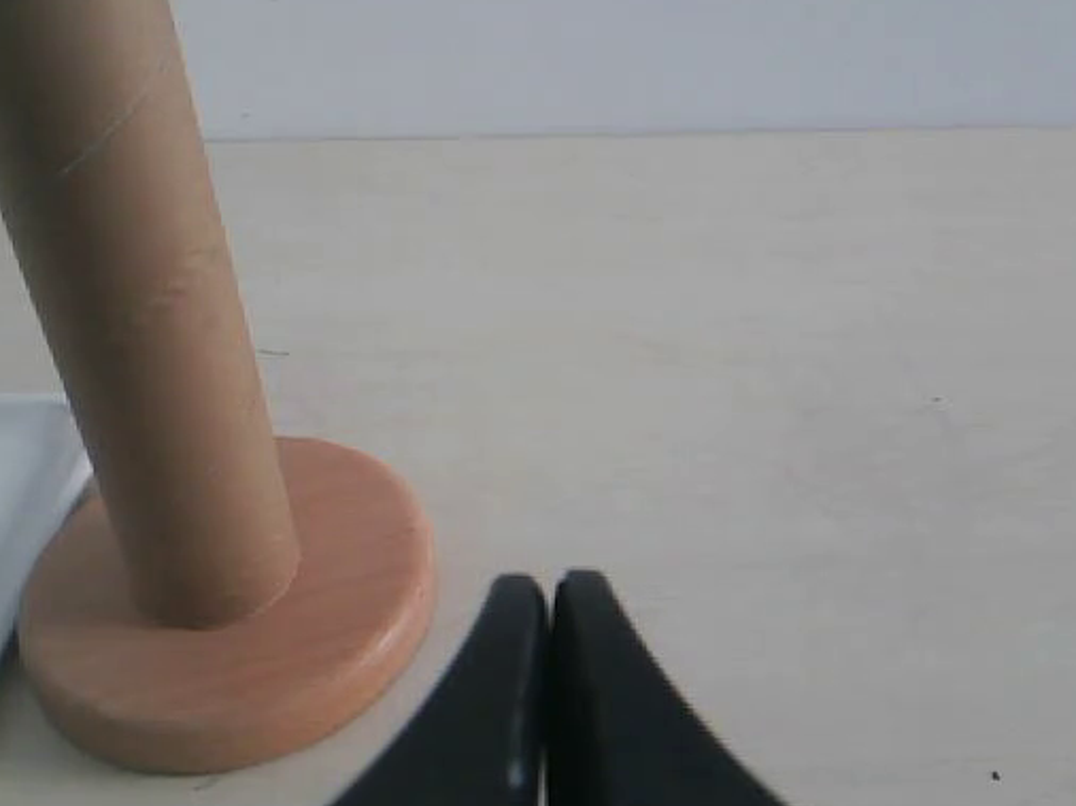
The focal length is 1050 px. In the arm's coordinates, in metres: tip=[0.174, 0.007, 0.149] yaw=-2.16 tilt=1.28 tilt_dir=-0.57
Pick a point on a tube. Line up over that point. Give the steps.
Tube: at (113, 243)
Going straight down, the gripper lands: below the picture
Gap right in the picture ~ -0.100 m
Gap up in the picture ~ 0.129 m
Picture right, in the arm's axes = (cos(yaw), sin(yaw)) = (cos(-2.16), sin(-2.16)) = (-0.556, -0.831)
Picture up, in the arm's axes = (-sin(yaw), cos(yaw)) = (0.831, -0.556)
Move = gap right * picture right + gap up * picture up = -0.100 * (-0.556, -0.831) + 0.129 * (0.831, -0.556) = (0.163, 0.011) m
Target = tip + move = (0.174, 0.007) + (0.163, 0.011) = (0.337, 0.018) m
Length of the move = sqrt(0.163**2 + 0.011**2) = 0.163 m
Lined up already (within 0.02 m)? 0.163 >= 0.02, so no
